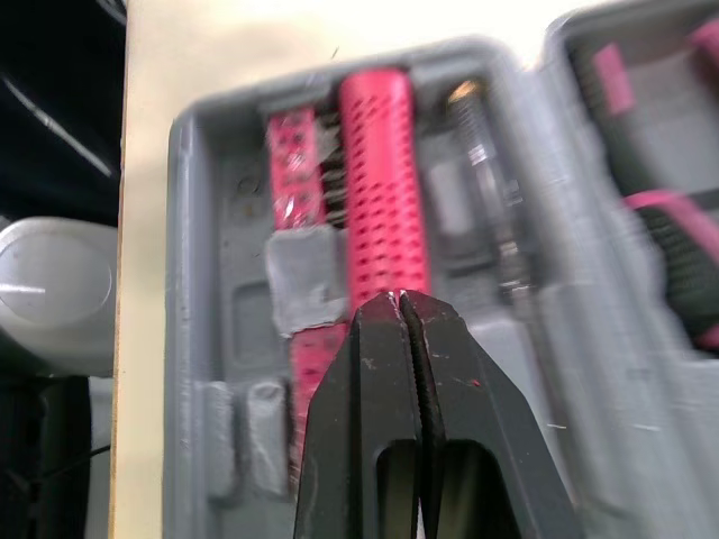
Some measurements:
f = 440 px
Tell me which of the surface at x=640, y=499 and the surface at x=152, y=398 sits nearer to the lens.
The surface at x=640, y=499
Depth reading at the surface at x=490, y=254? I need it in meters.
About 0.130 meters
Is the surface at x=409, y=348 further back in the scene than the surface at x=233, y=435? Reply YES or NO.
NO
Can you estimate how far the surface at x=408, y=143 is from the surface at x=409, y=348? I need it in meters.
About 0.085 meters
